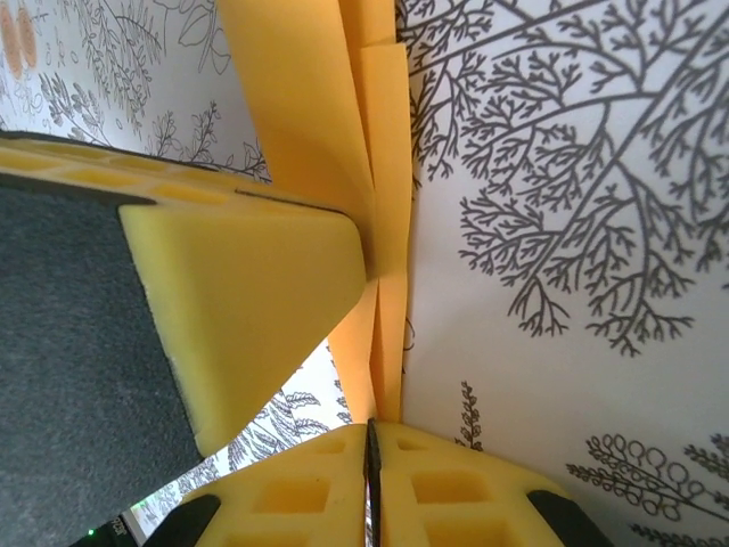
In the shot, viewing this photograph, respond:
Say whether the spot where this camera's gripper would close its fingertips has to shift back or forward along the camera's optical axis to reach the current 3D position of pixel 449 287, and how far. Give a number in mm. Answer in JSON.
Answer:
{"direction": "back", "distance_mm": 19}

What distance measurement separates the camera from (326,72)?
3.09 inches

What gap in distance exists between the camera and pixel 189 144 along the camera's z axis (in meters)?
0.13

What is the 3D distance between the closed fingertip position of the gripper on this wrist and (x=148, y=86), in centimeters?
12.4

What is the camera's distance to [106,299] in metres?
0.05

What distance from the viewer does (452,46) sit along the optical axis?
2.52 inches

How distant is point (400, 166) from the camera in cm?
7.4

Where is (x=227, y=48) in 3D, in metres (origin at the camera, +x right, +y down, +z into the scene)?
(-0.033, -0.053, 0.103)

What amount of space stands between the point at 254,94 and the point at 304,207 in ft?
0.11

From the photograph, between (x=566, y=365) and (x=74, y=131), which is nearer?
(x=566, y=365)

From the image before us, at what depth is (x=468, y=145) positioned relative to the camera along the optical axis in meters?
0.07

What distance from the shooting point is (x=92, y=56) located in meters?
0.16

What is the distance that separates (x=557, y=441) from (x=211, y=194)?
64mm

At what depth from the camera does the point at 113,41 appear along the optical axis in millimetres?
148

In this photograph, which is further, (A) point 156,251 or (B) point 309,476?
(B) point 309,476

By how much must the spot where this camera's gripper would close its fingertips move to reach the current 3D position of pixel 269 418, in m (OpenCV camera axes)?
(-0.030, 0.006, 0.035)

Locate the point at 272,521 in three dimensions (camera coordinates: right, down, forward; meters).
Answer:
(-0.012, 0.032, 0.057)

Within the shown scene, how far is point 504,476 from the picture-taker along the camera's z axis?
0.07 meters

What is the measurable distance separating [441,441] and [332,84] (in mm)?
66

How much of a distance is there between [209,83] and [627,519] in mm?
123

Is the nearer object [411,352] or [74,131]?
[411,352]

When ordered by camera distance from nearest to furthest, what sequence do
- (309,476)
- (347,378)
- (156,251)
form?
(156,251), (309,476), (347,378)

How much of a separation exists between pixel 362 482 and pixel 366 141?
0.06 meters

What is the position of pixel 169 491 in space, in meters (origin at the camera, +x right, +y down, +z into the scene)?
(-0.099, 0.109, 0.219)

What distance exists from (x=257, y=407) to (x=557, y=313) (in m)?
0.04

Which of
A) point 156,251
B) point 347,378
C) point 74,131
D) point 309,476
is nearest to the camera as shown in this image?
point 156,251

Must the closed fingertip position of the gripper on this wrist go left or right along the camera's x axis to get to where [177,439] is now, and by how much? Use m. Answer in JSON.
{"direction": "left", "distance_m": 0.025}
